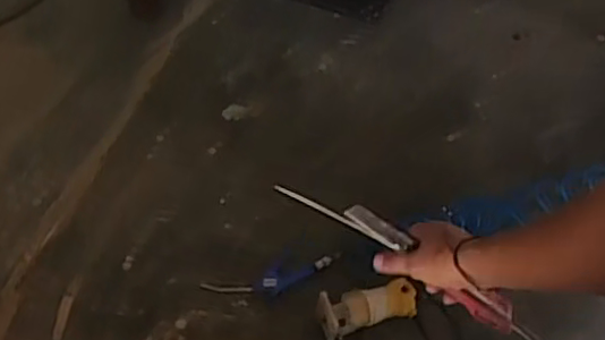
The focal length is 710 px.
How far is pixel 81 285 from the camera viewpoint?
1.430 m

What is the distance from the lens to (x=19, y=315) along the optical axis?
1.448 meters

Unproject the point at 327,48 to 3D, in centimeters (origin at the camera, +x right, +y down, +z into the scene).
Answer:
(6.8, -31.5, 183.2)

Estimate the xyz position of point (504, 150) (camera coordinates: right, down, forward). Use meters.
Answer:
(0.512, -0.050, 1.755)

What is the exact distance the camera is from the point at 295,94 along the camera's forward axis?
175.8 cm

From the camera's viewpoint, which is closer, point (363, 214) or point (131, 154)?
point (363, 214)

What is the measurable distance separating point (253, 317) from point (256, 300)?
0.037m

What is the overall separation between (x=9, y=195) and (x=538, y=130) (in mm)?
1261

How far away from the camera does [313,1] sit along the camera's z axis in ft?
6.371

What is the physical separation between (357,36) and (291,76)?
0.658ft

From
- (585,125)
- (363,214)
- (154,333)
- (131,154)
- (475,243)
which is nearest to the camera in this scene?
(475,243)

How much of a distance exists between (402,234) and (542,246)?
0.228m

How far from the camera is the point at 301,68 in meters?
1.794

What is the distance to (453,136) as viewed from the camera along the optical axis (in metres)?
1.726

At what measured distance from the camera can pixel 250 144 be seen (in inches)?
68.83

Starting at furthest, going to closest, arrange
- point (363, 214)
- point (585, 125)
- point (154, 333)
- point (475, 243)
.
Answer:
point (585, 125)
point (154, 333)
point (363, 214)
point (475, 243)

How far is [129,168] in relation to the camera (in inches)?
62.30

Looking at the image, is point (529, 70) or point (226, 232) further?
point (529, 70)

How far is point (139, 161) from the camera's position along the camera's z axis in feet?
5.260

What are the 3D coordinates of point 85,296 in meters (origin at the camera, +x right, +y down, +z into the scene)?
(-0.423, 0.248, 1.423)

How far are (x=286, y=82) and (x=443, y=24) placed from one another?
436 millimetres

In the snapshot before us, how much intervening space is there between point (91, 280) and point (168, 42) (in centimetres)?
63.0

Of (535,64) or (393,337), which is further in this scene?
(535,64)
